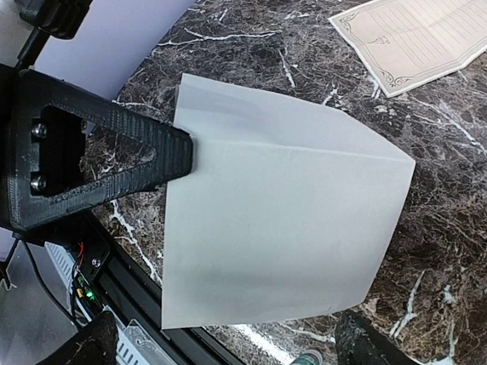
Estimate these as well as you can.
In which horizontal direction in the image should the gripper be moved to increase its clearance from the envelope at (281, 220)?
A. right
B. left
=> B. left
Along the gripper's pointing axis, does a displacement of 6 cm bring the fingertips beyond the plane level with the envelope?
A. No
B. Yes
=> B. Yes
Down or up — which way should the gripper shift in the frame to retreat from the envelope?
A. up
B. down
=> B. down
